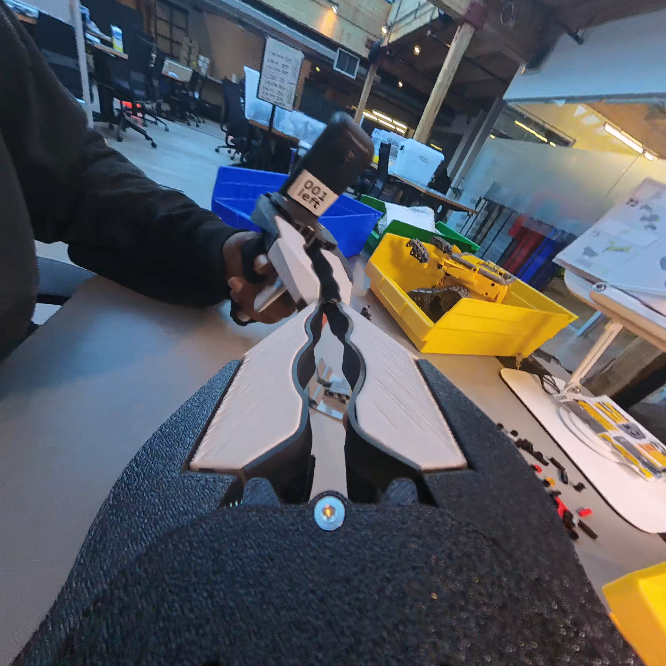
Operator: Tell me how far into the scene point 586,53 sits, measured from the camera. I need it in cm.
Robot: About 382.3 cm
Operator: Figure out whether point 626,501 or point 395,432 is nearer the camera.
Robot: Point 395,432
Operator: Range to point 591,210? I need it in cm.
Robot: About 360.6 cm
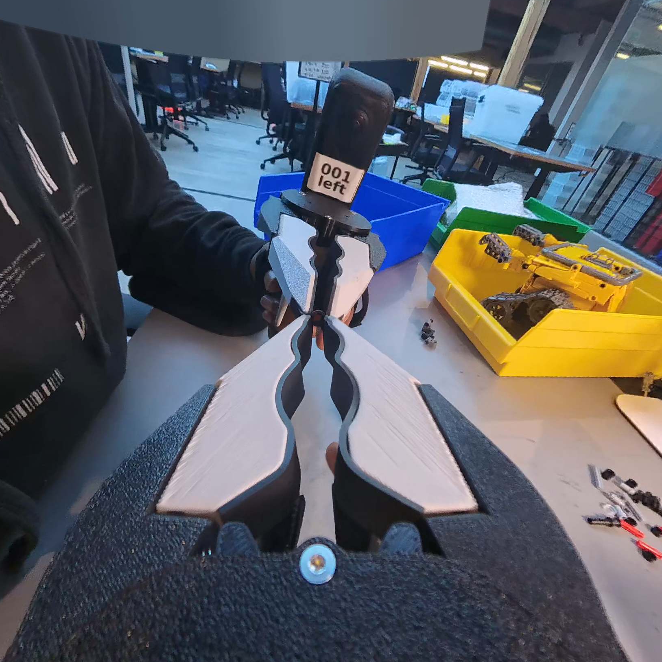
Operator: Tell me how far into the scene point 223,488 sits, measured from the camera. I need it in cm.
Robot: About 6.4 cm
Operator: Figure out whether point 149,68 or point 594,46 is nearer the camera.
Robot: Point 149,68
Operator: Range to point 414,257? I need it in cm.
Robot: About 65.8 cm
